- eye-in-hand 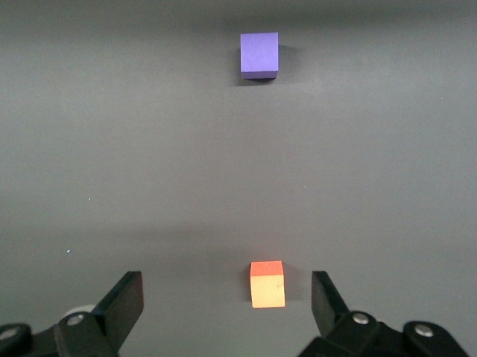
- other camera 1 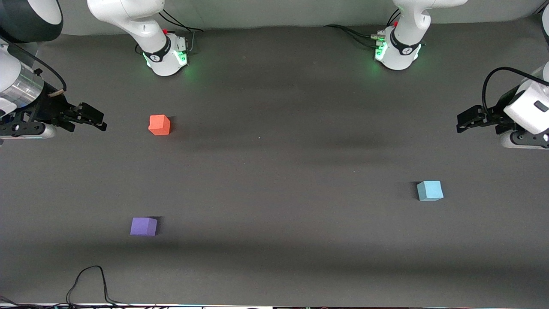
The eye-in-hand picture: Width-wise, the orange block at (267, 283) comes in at 6.3 cm.
